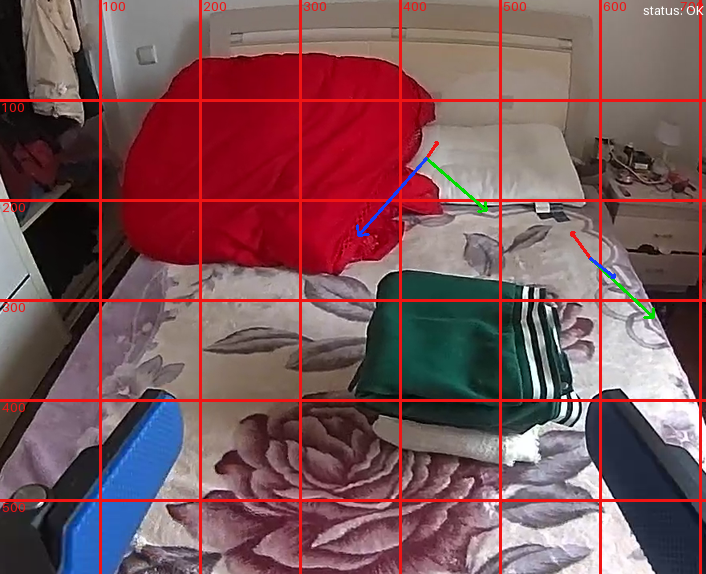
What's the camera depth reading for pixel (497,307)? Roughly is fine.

84 cm

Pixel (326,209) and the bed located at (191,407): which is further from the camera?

Pixel (326,209)

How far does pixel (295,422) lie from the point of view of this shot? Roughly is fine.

86 cm

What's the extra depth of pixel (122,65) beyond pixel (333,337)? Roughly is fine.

111 cm

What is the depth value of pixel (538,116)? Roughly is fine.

185 cm

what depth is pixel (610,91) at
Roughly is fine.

181 cm

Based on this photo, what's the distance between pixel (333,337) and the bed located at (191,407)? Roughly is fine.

33 cm

